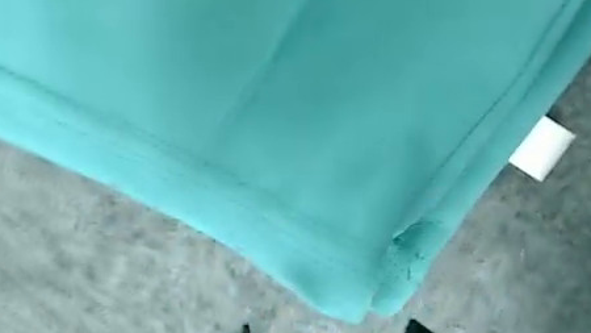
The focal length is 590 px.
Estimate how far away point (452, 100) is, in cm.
13.3
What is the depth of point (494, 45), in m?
0.131
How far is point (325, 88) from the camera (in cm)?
13.0
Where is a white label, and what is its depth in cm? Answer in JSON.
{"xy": [539, 145], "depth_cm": 14.7}
